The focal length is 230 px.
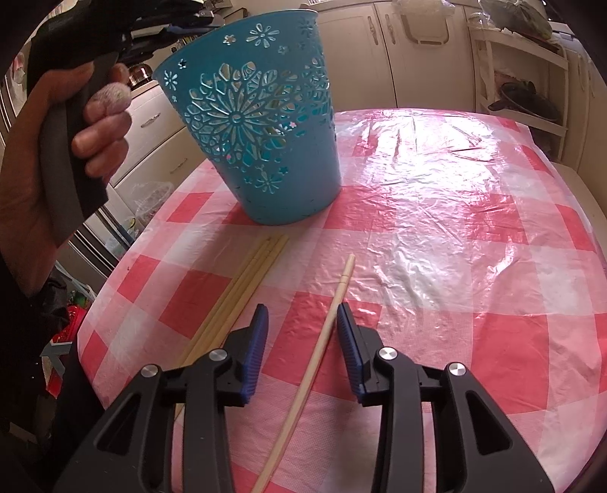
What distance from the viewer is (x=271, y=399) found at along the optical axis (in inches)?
4.16

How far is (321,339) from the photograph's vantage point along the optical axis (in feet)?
0.402

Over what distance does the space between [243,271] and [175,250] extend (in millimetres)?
104

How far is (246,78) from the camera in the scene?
0.101 metres

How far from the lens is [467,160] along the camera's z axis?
186mm

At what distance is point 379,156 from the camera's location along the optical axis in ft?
0.745

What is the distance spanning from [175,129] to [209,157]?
1290mm

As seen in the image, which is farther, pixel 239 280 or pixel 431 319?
pixel 239 280

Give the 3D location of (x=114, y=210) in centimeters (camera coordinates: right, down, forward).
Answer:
(-92.1, -21.0, 83.6)

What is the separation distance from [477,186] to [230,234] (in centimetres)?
23.2

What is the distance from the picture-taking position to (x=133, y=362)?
0.139m

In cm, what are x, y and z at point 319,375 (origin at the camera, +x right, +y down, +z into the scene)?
(0.8, 6.4, 11.0)

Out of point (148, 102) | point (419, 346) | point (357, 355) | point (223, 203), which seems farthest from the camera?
point (148, 102)

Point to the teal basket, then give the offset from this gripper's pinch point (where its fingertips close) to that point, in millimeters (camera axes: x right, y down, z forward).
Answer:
[258,124], offset (-29, -116, -3)

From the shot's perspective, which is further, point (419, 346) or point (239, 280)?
point (239, 280)

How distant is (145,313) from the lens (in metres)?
0.173

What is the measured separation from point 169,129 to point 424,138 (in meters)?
1.329

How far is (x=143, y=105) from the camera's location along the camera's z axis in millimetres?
818

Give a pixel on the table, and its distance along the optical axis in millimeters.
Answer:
(455, 197), 161 millimeters
